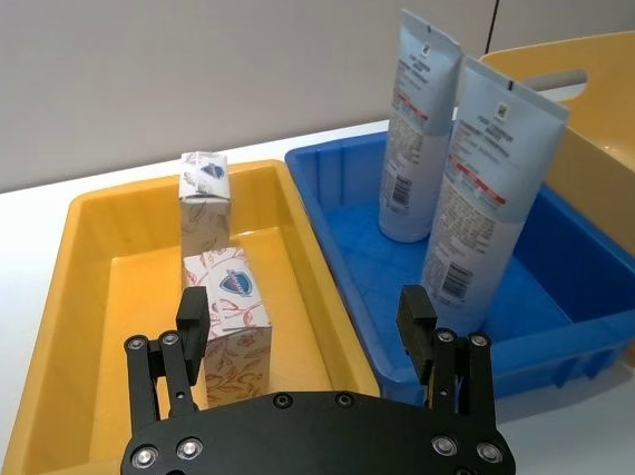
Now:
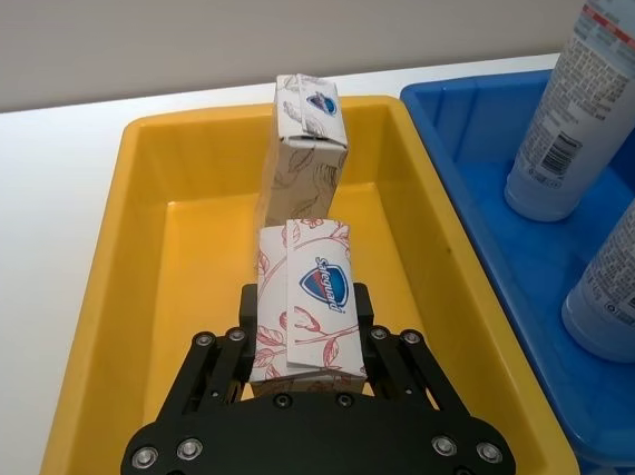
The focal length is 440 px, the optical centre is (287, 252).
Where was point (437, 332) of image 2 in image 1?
[318, 331]
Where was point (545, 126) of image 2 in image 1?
[389, 171]
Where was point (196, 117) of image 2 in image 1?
[127, 189]
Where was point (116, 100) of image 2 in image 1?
[66, 181]
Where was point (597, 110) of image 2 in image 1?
[412, 157]
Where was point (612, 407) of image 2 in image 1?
hidden
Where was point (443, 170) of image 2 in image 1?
[311, 210]
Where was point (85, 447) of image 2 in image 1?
[42, 429]
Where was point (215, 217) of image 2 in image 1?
[150, 267]
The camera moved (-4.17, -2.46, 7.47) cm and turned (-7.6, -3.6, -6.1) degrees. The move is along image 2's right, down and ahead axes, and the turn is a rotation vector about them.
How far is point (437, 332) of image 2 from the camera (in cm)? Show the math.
Same point in image 1: (318, 331)
Lens distortion: small
Corrected for the turn = (318, 331) rotated by (7.6, 3.6, 6.1) degrees = (340, 276)
Disparity in x = 340 - 437 = -97 px
Pixels from centre = 340 - 287 = 53 px
Depth = (focal length · move right - pixels from centre · move ahead) / disparity = (440 · (-4.17) - 53 · 7.47) / (-97) = (-1834.8 - 395.91) / (-97) = -2230.71 / (-97) = 23.0 cm
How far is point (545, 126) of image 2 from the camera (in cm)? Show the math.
Same point in image 1: (389, 171)
Lens distortion: small
Corrected for the turn = (389, 171) rotated by (7.6, 3.6, 6.1) degrees = (434, 120)
Disparity in x = 434 - 545 = -111 px
Pixels from centre = 434 - 287 = 147 px
Depth = (focal length · move right - pixels from centre · move ahead) / disparity = (440 · (-4.17) - 147 · 7.47) / (-111) = (-1834.8 - 1098.09) / (-111) = -2932.89 / (-111) = 26.4 cm
